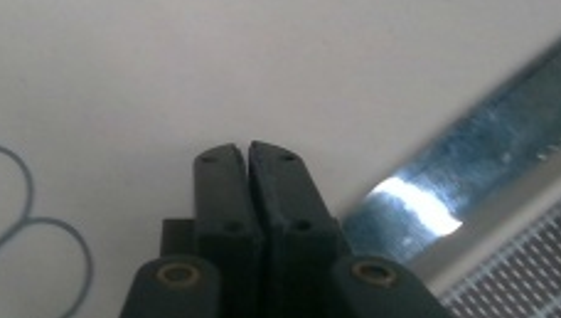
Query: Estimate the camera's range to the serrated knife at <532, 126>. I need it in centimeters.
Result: 10.8
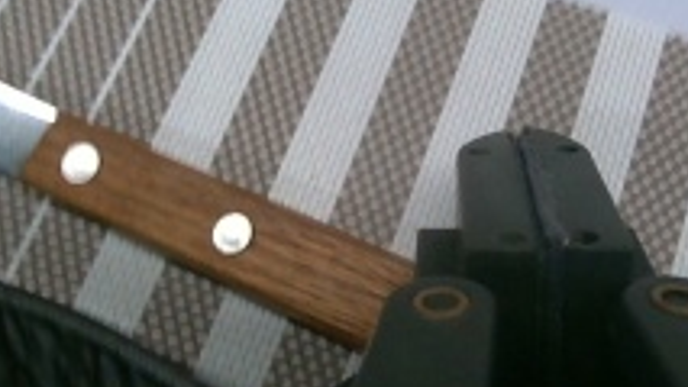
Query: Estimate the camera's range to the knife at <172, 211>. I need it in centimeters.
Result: 11.1
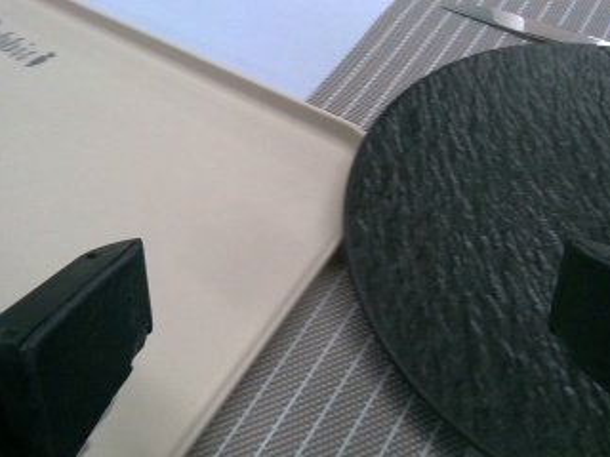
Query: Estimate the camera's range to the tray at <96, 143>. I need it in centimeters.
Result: 23.8
